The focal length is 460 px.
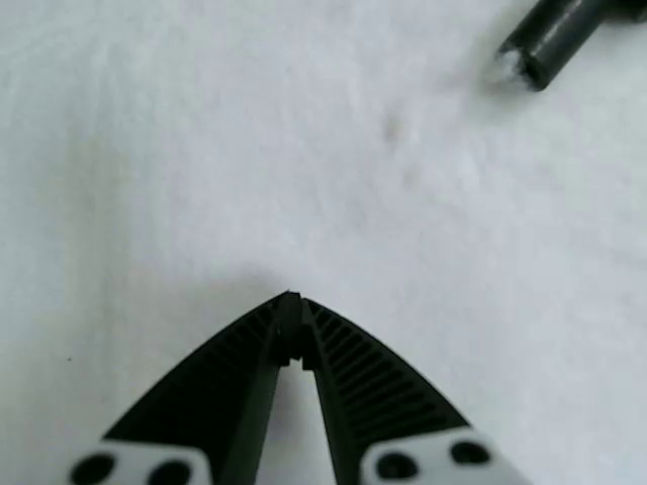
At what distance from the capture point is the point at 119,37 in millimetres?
165

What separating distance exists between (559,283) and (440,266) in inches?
1.29

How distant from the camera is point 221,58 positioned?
156mm

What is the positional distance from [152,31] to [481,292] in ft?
0.47

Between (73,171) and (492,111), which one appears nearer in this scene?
(492,111)

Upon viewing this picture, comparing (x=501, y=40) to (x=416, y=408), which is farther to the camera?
(x=501, y=40)

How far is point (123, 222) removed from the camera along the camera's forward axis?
15.4 centimetres

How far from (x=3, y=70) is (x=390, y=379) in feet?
0.59

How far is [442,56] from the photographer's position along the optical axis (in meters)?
0.14

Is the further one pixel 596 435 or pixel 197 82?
pixel 197 82

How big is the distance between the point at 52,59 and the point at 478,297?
6.73 inches

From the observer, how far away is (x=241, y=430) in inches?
3.31

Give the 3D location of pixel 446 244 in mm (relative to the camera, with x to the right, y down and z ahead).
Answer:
(36, 1, 135)

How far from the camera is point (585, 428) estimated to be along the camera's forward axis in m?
0.12

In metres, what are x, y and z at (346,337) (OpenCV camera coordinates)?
(0.006, 0.024, 0.113)

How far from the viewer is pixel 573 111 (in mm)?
133

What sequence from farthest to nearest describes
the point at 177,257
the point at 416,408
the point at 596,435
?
the point at 177,257 → the point at 596,435 → the point at 416,408

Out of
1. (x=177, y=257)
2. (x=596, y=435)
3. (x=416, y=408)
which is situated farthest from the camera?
(x=177, y=257)

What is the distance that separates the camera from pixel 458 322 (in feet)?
0.43

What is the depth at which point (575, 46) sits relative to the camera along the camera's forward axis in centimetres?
13.6

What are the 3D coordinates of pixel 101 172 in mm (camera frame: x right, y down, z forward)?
(-76, -24, 158)

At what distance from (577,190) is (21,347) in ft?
0.60

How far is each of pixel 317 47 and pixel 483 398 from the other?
0.12 metres
